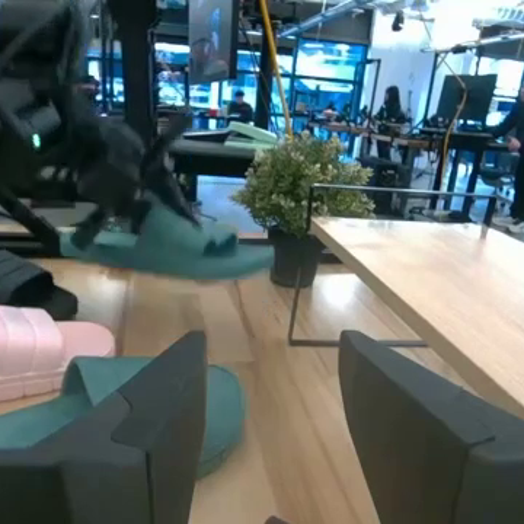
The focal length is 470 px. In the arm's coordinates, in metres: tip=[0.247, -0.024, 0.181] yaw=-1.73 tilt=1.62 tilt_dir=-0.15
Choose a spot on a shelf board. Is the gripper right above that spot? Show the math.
Shelf board: at (501, 315)
Going straight down, the gripper lands: below the image
Gap right in the image ~ 0.152 m
Gap up in the image ~ 0.162 m
Image right, in the arm's axes = (cos(yaw), sin(yaw)) = (cos(-1.73), sin(-1.73)) = (-0.159, -0.987)
Image up, in the arm's axes = (-sin(yaw), cos(yaw)) = (0.987, -0.159)
Move = gap right * image right + gap up * image up = 0.152 * (-0.159, -0.987) + 0.162 * (0.987, -0.159) = (0.136, -0.176) m
New position = tip + move = (0.247, -0.024) + (0.136, -0.176) = (0.383, -0.200) m
Length of the move = sqrt(0.136**2 + (-0.176)**2) = 0.222 m
Lined up (within 0.02 m)? 0.222 >= 0.02, so no
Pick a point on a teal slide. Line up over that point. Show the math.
Teal slide: at (166, 243)
Going straight down, the gripper lands: below the image
Gap right in the image ~ -0.078 m
Gap up in the image ~ 0.367 m
Image right, in the arm's axes = (cos(yaw), sin(yaw)) = (cos(-1.73), sin(-1.73)) = (-0.159, -0.987)
Image up, in the arm's axes = (-sin(yaw), cos(yaw)) = (0.987, -0.159)
Move = gap right * image right + gap up * image up = -0.078 * (-0.159, -0.987) + 0.367 * (0.987, -0.159) = (0.375, 0.019) m
New position = tip + move = (0.247, -0.024) + (0.375, 0.019) = (0.622, -0.005) m
Length of the move = sqrt(0.375**2 + 0.019**2) = 0.375 m
Lined up already (within 0.02 m)? 0.375 >= 0.02, so no
